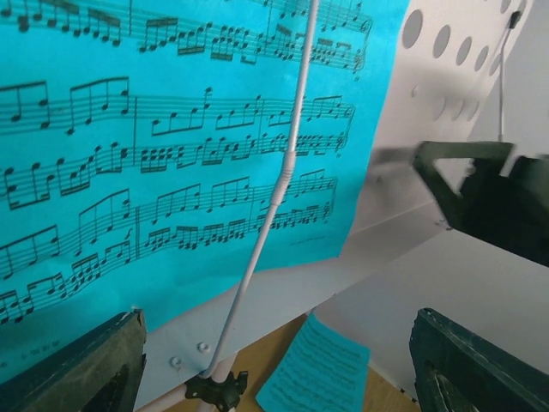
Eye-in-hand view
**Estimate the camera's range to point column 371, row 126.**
approximately 18.7 cm

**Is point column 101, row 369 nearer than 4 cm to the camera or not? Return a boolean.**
false

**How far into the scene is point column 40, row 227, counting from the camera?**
approximately 9.7 cm

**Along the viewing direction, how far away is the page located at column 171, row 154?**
approximately 12.1 cm

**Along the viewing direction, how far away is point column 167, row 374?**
approximately 13.7 cm

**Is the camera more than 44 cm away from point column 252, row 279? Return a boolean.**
false

